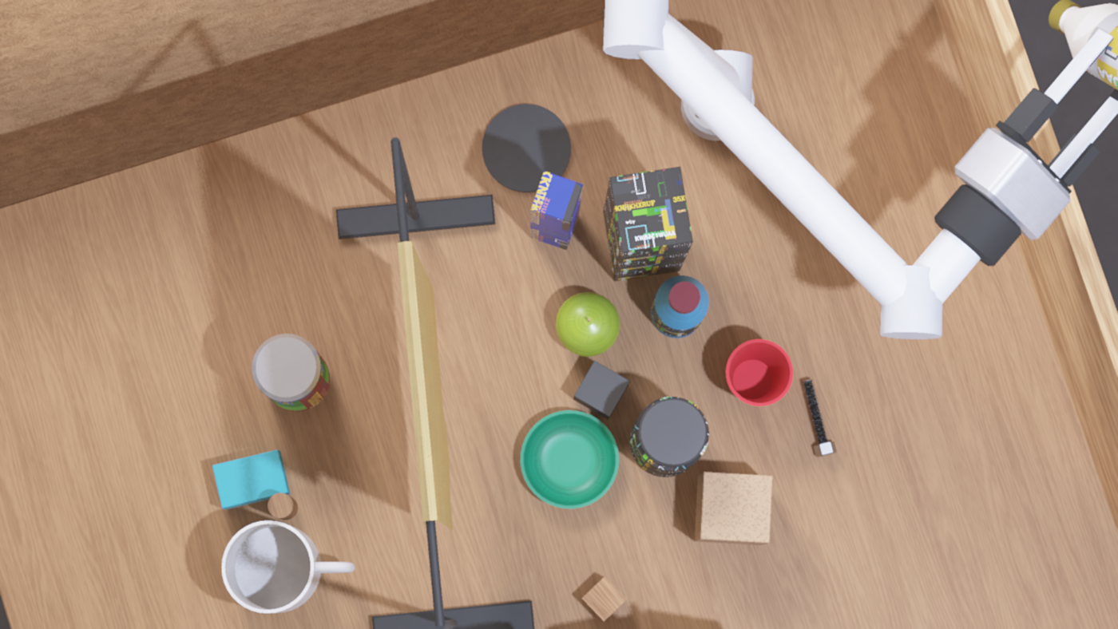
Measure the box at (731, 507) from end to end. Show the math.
Actual span ≈ 7.1 cm
Edges: (697, 506), (770, 510)
Apparent span = sqrt((770 - 697)^2 + (510 - 506)^2) = 73 px
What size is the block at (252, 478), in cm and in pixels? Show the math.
Actual span ≈ 6.8 cm
Edges: (217, 487), (284, 471)
Apparent span = sqrt((284 - 217)^2 + (487 - 471)^2) = 69 px
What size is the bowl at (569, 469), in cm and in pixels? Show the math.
Actual span ≈ 9.7 cm
Edges: (569, 410), (569, 508)
Apparent span = 508 - 410 = 98 px
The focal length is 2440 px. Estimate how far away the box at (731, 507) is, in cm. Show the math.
Depth = focal length * actual span / apparent span = 2440 * 7.1 / 73 = 237.3 cm
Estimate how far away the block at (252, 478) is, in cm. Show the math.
Depth = focal length * actual span / apparent span = 2440 * 6.8 / 69 = 240.5 cm
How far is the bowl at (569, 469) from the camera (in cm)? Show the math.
Depth = focal length * actual span / apparent span = 2440 * 9.7 / 98 = 241.5 cm
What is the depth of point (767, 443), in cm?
246.4
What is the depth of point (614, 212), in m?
2.31
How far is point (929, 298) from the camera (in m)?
2.19
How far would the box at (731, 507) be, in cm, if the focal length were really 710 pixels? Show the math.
Depth = focal length * actual span / apparent span = 710 * 7.1 / 73 = 69.1 cm
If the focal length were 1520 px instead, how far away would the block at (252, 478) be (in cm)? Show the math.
Depth = focal length * actual span / apparent span = 1520 * 6.8 / 69 = 149.8 cm
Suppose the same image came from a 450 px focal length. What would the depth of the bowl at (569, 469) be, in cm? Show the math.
Depth = focal length * actual span / apparent span = 450 * 9.7 / 98 = 44.5 cm
